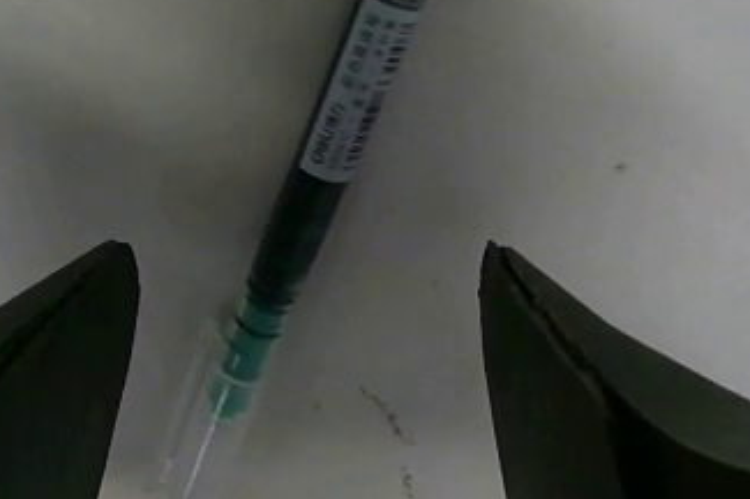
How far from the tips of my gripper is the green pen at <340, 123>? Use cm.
2.5 cm

